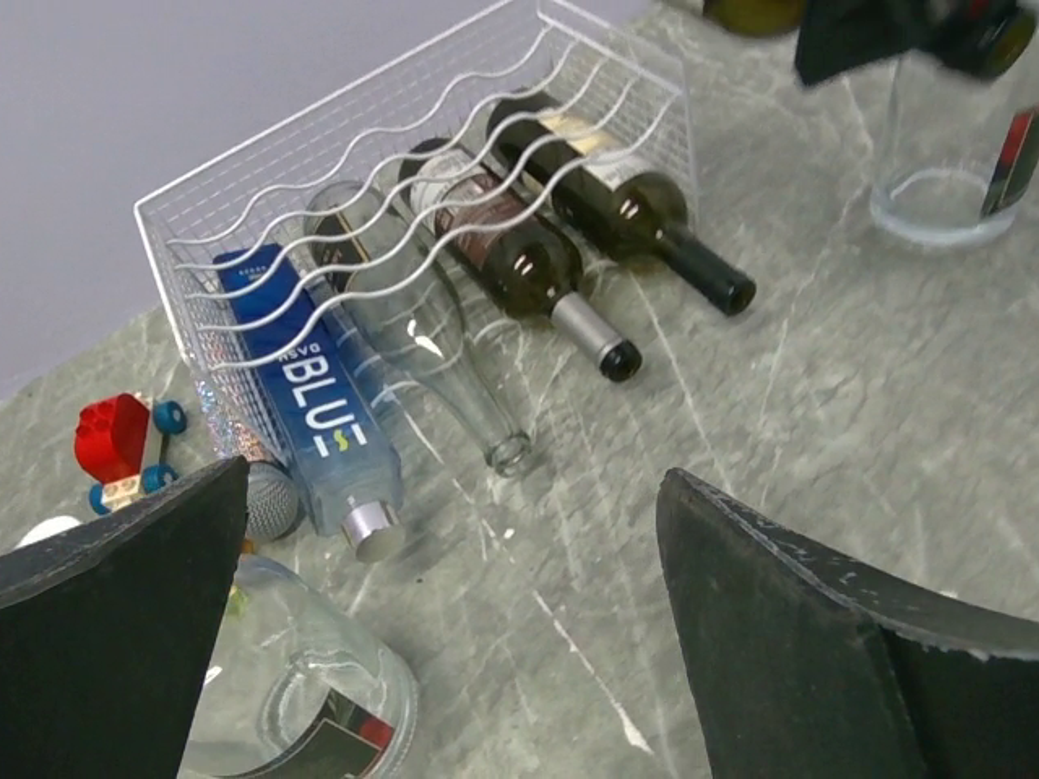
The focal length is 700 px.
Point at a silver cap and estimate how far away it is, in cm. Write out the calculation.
Location: (374, 534)
Edges: (361, 506), (386, 557)
Size in pixels = sqrt((386 - 361)^2 + (557 - 506)^2) = 57 px
Actual size: about 3.6 cm
Distance from the camera = focal length * actual size / size in pixels = 700 * 3.6 / 57 = 44.2 cm
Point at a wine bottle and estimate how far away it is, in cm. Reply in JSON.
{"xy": [523, 260], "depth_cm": 50.7}
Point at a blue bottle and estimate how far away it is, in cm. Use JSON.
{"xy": [341, 453], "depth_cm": 43.5}
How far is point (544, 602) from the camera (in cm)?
42.2
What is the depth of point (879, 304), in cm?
48.1
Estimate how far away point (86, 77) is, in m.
0.574
